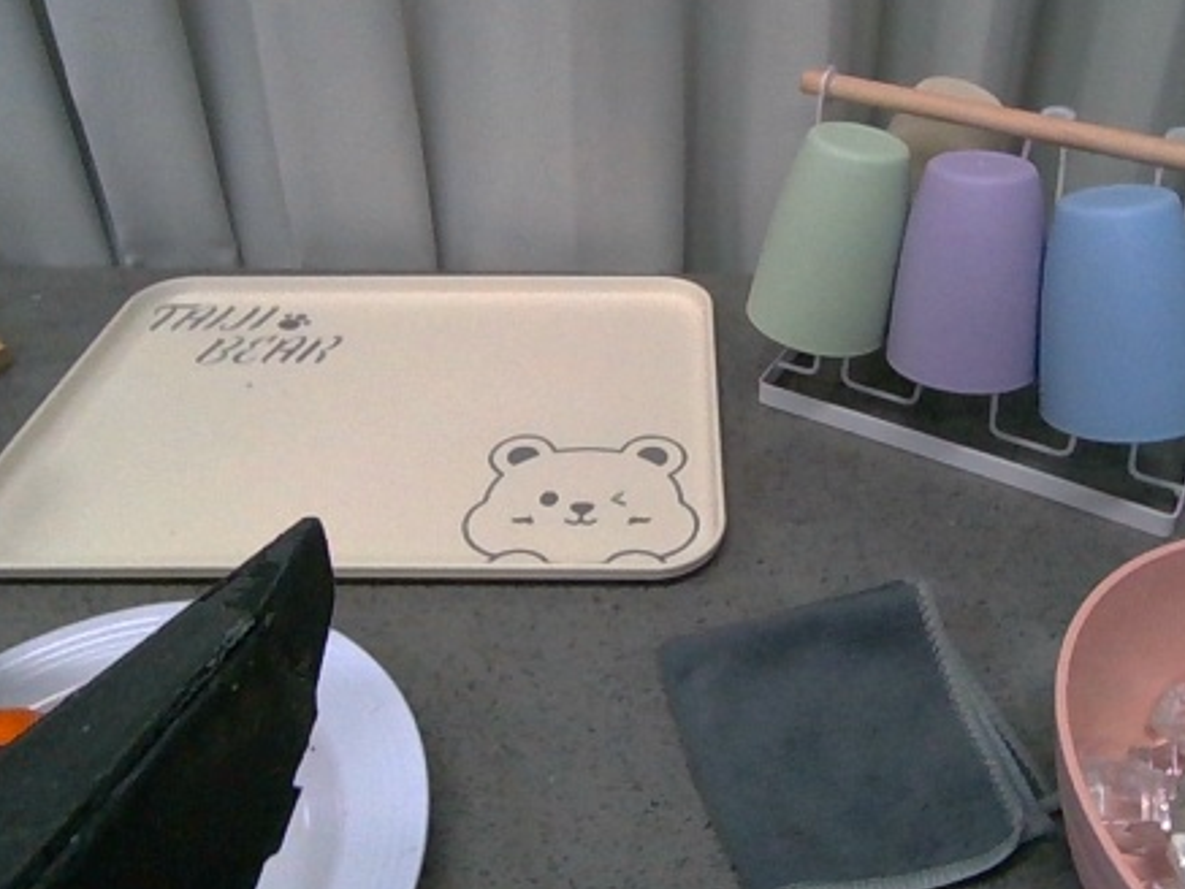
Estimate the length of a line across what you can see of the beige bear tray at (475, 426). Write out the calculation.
Physical span: about 38.9 cm
Opposite edges: (25, 428), (717, 428)
Span in pixels = 717 - 25 = 692 px
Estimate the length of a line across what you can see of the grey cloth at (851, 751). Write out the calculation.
Physical span: about 12.3 cm
Opposite edges: (701, 791), (997, 713)
Span in pixels = sqrt((997 - 701)^2 + (791 - 713)^2) = 306 px
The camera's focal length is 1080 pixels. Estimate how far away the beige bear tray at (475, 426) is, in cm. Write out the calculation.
Depth = focal length * physical span / span in pixels = 1080 * 38.9 / 692 = 60.7 cm
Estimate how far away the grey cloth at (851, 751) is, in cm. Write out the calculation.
Depth = focal length * physical span / span in pixels = 1080 * 12.3 / 306 = 43.4 cm
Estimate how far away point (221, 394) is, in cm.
64.6
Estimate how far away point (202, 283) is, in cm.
75.1
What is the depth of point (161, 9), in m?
0.675
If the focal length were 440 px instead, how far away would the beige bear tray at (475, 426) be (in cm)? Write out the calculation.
Depth = focal length * physical span / span in pixels = 440 * 38.9 / 692 = 24.7 cm
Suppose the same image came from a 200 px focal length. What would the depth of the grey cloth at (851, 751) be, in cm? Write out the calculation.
Depth = focal length * physical span / span in pixels = 200 * 12.3 / 306 = 8.0 cm
